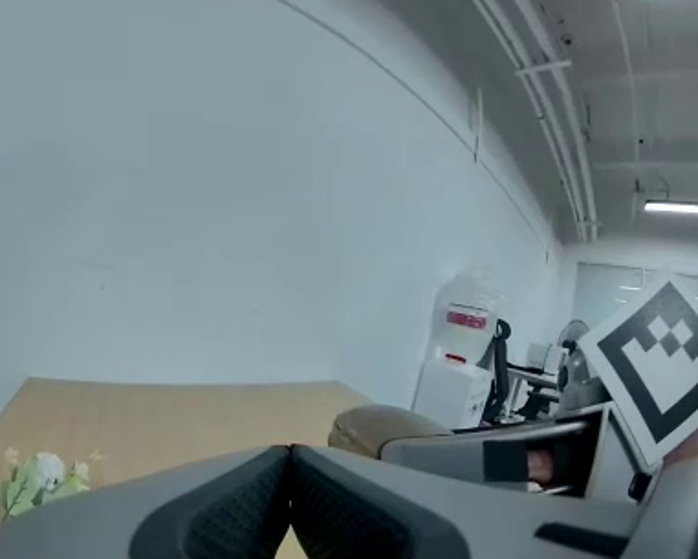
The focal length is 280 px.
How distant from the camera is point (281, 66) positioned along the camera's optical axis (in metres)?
0.892

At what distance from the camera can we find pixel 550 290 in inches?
160.21

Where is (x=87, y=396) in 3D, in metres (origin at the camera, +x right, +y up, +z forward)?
(-0.619, -0.273, 0.442)

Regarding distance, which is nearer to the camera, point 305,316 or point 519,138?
point 305,316

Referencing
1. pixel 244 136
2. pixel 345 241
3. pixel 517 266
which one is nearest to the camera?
pixel 244 136

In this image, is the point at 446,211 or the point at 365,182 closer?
the point at 365,182

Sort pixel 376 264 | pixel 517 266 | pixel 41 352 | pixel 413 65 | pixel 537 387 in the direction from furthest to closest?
pixel 517 266
pixel 537 387
pixel 413 65
pixel 376 264
pixel 41 352

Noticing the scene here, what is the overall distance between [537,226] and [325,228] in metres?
3.300

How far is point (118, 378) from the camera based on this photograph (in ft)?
1.870

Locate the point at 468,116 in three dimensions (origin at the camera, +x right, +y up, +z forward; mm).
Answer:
(886, 1175, 1880)

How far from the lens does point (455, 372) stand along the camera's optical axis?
1453 mm

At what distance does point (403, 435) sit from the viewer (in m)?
0.166

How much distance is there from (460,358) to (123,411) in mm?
1577

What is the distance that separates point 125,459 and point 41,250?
57.2 cm

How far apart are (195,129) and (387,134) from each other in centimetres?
88.1

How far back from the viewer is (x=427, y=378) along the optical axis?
1.553m

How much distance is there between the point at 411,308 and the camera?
4.783ft

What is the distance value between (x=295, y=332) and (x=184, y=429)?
1.809 feet

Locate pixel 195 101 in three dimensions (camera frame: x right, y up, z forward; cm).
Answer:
(-44.0, 56.2, 69.9)

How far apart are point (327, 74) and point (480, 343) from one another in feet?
5.001

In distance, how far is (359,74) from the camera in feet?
3.796

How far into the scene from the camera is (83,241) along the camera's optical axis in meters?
0.515

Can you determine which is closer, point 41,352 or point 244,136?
point 41,352
